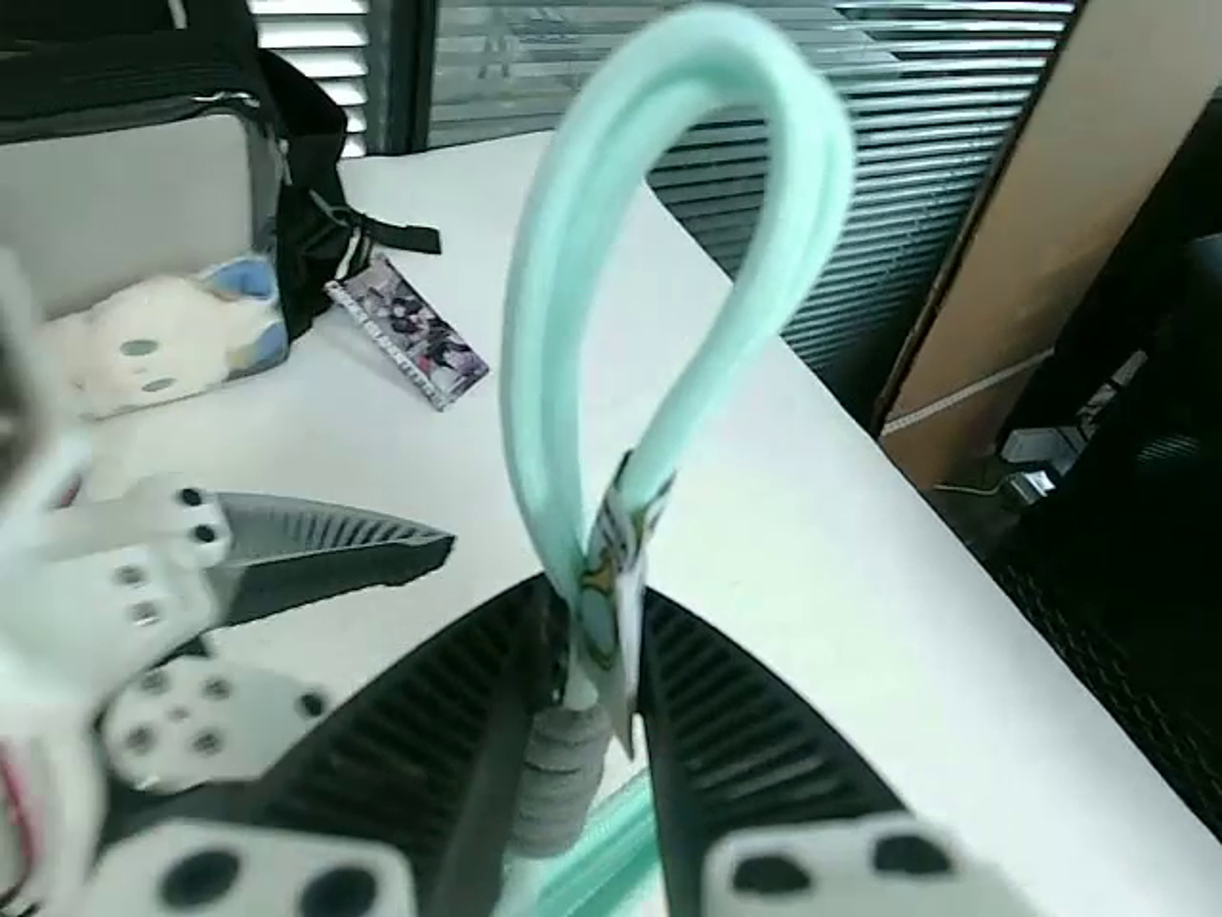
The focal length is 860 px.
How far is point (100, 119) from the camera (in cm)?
33.7
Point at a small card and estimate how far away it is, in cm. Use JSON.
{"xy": [392, 314], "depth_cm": 52.2}
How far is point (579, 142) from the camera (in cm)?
10.4
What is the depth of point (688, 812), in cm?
8.8
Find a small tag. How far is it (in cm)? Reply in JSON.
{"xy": [613, 577], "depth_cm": 11.9}
